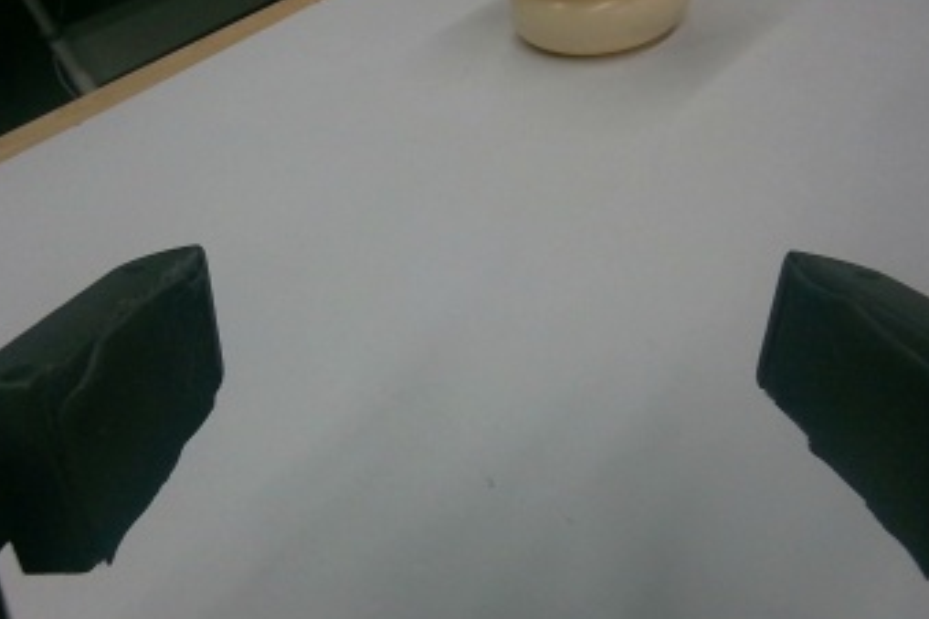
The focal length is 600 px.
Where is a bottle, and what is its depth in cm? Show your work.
Location: (587, 12)
Opposite edges: (513, 12), (683, 12)
Span in the image = 683 - 513 = 170 px
Real span: about 9.3 cm
Distance = focal length * real span / span in the image = 600 * 9.3 / 170 = 32.8 cm
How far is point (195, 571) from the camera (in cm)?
17.2
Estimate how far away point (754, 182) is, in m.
0.245
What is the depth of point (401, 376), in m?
0.207
